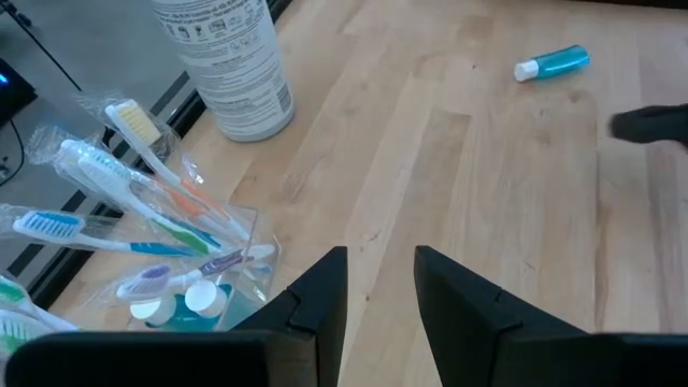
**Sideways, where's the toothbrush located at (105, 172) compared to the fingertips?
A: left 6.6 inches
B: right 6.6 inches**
A: left 6.6 inches

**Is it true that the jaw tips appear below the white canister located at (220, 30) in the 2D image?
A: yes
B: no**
A: yes

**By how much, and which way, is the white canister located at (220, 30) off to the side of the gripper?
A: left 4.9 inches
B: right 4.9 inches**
A: left 4.9 inches

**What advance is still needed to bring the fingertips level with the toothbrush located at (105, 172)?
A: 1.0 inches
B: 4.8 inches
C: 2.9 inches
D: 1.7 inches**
B: 4.8 inches

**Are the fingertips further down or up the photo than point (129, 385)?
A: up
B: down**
A: up

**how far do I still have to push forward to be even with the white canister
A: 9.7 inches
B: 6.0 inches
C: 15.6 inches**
A: 9.7 inches

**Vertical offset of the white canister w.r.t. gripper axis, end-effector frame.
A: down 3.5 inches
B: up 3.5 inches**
B: up 3.5 inches

